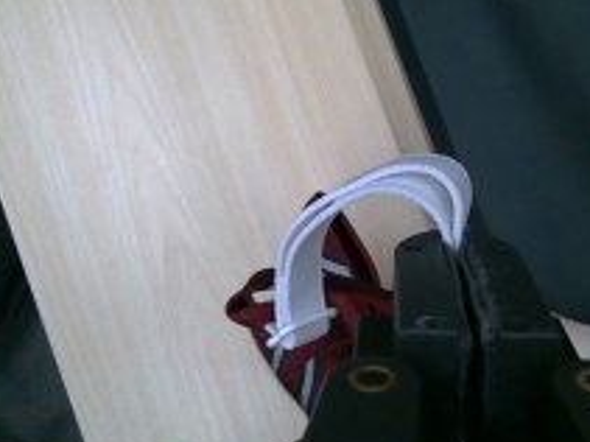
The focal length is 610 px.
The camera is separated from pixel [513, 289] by 0.083 metres.
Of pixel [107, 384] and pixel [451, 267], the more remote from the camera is pixel [107, 384].
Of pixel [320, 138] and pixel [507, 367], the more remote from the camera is pixel [320, 138].
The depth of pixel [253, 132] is 0.291 metres.
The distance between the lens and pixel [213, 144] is 0.293 metres.
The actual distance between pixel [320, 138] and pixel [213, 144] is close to 0.050 metres.
